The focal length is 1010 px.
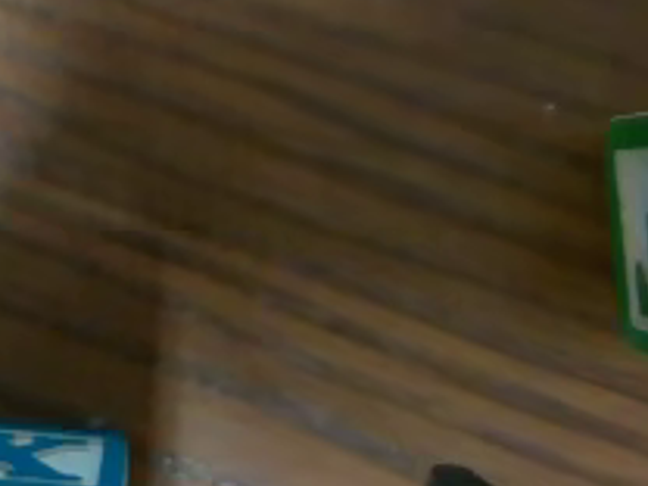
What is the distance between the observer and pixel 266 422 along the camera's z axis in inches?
5.53

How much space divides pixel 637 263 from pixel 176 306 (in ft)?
0.191

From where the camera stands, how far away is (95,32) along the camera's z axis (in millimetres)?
134

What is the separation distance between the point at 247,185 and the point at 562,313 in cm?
4.5

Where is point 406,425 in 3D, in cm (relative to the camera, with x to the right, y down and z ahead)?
(1.0, 2.4, 14.4)

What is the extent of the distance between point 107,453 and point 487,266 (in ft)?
0.184

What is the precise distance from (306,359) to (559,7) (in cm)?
5.7

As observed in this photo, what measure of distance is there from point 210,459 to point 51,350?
0.026m

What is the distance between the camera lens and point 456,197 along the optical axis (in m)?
0.143

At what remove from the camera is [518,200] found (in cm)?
14.5

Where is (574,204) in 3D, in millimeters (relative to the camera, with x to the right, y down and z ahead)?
(32, -5, 146)

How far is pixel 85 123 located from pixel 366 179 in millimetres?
38

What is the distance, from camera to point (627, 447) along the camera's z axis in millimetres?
149

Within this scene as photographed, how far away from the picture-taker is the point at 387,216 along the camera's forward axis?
0.142m

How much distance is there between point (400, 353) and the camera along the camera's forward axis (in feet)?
0.470

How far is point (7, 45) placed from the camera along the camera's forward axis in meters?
0.132

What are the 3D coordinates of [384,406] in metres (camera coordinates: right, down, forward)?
(0.007, 0.022, 0.143)

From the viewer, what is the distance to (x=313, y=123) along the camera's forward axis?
0.140 metres
